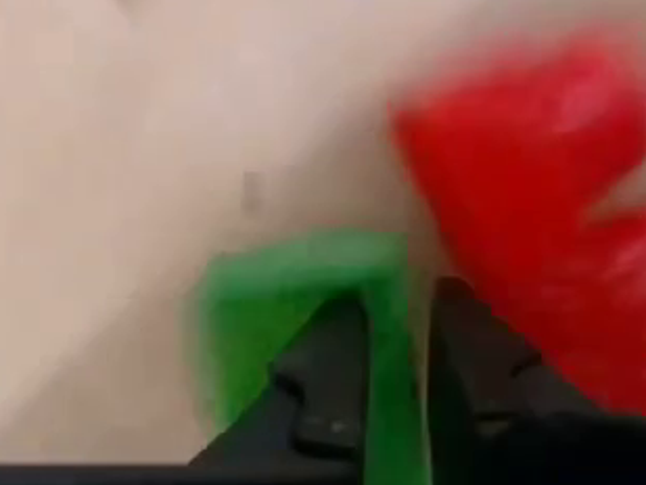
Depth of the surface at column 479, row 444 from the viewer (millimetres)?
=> About 63 millimetres
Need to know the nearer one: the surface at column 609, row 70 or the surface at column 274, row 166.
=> The surface at column 609, row 70
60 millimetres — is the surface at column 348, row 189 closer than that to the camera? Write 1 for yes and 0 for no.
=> 0
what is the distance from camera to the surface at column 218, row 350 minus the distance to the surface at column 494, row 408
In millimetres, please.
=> About 46 millimetres
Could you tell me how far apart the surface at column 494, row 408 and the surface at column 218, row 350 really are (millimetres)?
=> About 57 millimetres
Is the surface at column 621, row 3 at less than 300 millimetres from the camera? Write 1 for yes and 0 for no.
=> 1
